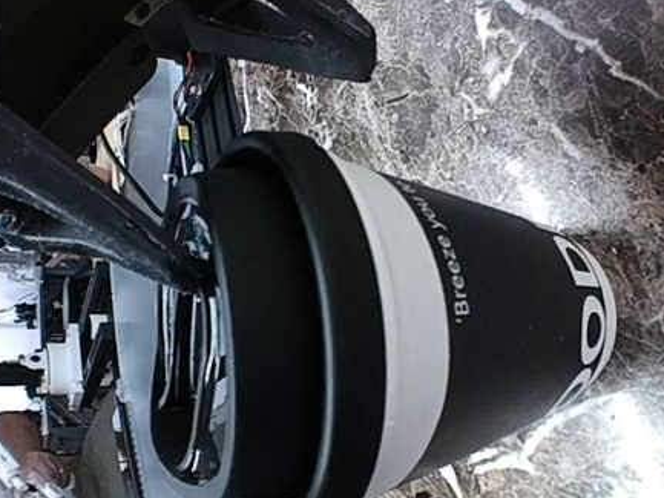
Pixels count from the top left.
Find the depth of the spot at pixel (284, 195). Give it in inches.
Maybe 3.7 in.
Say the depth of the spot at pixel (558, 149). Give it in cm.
It's roughly 17.1 cm from the lens.
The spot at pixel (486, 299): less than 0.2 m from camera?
yes
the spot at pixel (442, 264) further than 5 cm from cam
yes
